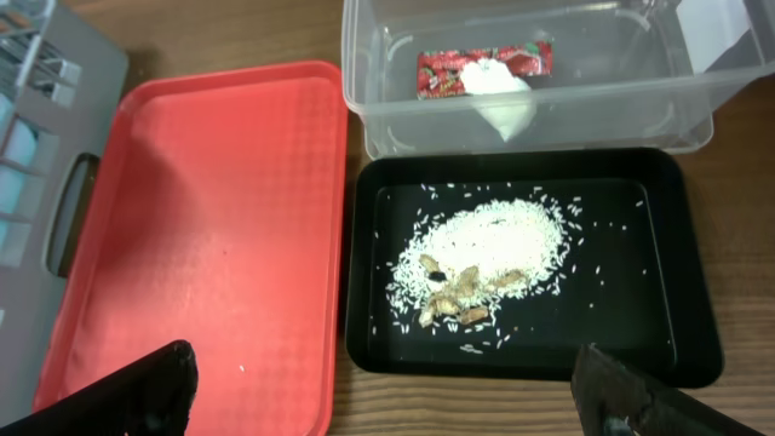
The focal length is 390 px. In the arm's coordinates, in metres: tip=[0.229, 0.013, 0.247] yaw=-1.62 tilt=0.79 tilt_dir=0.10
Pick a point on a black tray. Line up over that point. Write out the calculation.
Black tray: pixel (647, 322)
Where the gripper would land: (430, 361)
Error right in the image ≈ 0.176 m
Error up in the image ≈ 0.029 m
Image right, in the arm's axes = (cos(yaw), sin(yaw)) = (cos(-1.62), sin(-1.62)) = (-0.049, -0.999)
Image up, in the arm's axes = (-sin(yaw), cos(yaw)) = (0.999, -0.049)
Move = error right × image right + error up × image up = 0.176 × (-0.049, -0.999) + 0.029 × (0.999, -0.049) = (0.020, -0.177) m
Target = tip + move = (0.229, 0.013) + (0.020, -0.177) = (0.249, -0.164) m
Length of the move = √(0.020² + (-0.177)²) = 0.178 m
Lined up before moving (within 0.02 m)? 0.178 ≥ 0.02, so no
